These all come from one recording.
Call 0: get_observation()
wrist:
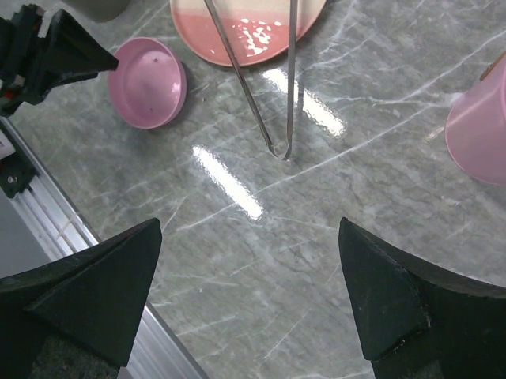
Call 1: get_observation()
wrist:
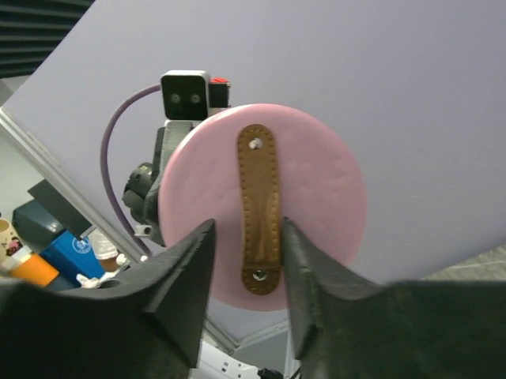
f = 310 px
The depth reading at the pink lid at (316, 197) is 14 cm.
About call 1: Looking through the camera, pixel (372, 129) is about 61 cm away.
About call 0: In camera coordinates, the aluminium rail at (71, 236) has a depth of 47 cm.
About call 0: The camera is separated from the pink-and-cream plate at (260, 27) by 37 cm.
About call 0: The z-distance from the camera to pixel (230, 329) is 39 cm.
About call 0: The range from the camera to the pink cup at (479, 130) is 23 cm.
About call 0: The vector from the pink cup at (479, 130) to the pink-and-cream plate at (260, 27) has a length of 26 cm.
